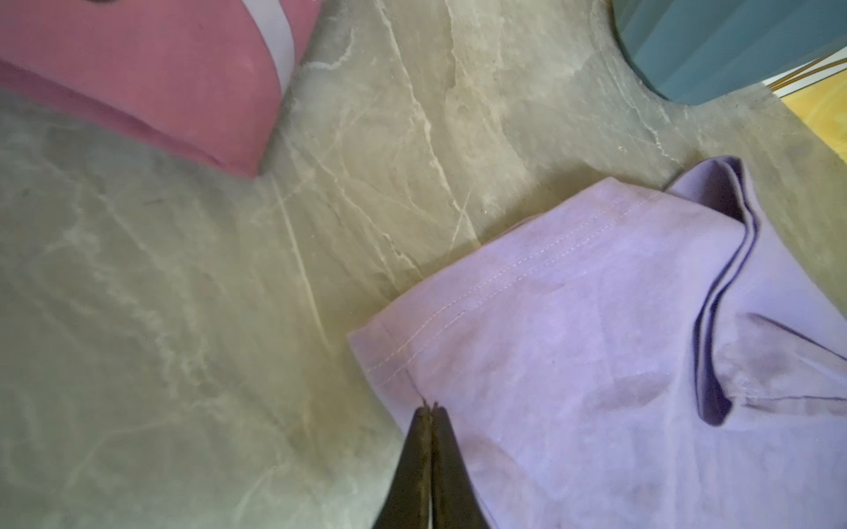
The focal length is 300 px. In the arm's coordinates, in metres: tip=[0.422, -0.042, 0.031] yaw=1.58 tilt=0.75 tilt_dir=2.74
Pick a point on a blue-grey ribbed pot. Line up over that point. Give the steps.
Blue-grey ribbed pot: pixel (733, 46)
Spot straight below the gripper: (426, 423)
Offset right in the picture ≈ 0.167 m
Offset up in the picture ≈ 0.166 m
Picture right, in the arm's axes = (cos(yaw), sin(yaw)) = (cos(1.58), sin(1.58)) = (-0.009, 1.000)
Picture up, in the arm's axes = (-sin(yaw), cos(yaw)) = (-1.000, -0.009)
Move = offset right × picture right + offset up × picture up = 0.167 × (-0.009, 1.000) + 0.166 × (-1.000, -0.009) = (-0.168, 0.166) m
New position = tip + move = (0.422, -0.042) + (-0.168, 0.166) = (0.254, 0.124) m
Length of the move = √((-0.168)² + 0.166²) = 0.236 m
Lined up to begin with (within 0.02 m)? 0.236 ≥ 0.02, so no
